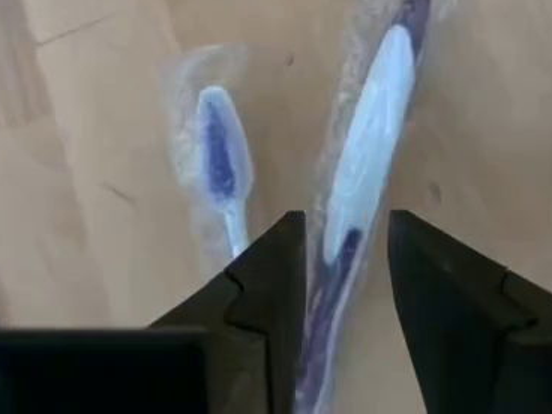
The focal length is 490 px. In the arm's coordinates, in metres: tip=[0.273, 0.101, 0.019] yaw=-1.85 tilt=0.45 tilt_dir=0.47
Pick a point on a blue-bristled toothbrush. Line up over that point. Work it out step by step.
Blue-bristled toothbrush: pixel (363, 167)
Spot straight below the gripper: (352, 220)
Gap right in the image ≈ 0.002 m
Gap up in the image ≈ 0.013 m
Image right, in the arm's axes = (cos(yaw), sin(yaw)) = (cos(-1.85), sin(-1.85)) = (-0.276, -0.961)
Image up, in the arm's axes = (-sin(yaw), cos(yaw)) = (0.961, -0.276)
Move = gap right * image right + gap up * image up = 0.002 * (-0.276, -0.961) + 0.013 * (0.961, -0.276) = (0.012, -0.006) m
New position = tip + move = (0.273, 0.101) + (0.012, -0.006) = (0.285, 0.095) m
Distance to move = sqrt(0.012^2 + (-0.006)^2) = 0.013 m
Already lined up (within 0.02 m)? 0.013 < 0.02, so yes
